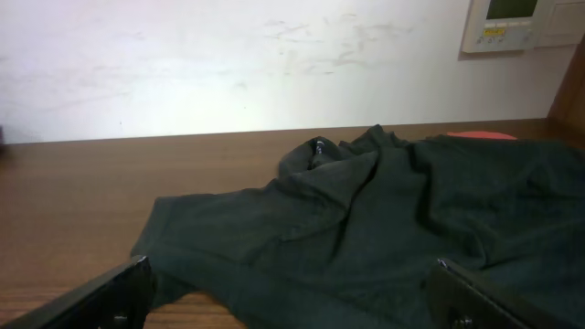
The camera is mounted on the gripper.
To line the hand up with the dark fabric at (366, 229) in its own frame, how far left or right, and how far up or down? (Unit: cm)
right by 8.8 and down by 14.3
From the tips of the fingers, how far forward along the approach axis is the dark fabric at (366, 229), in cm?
21.2
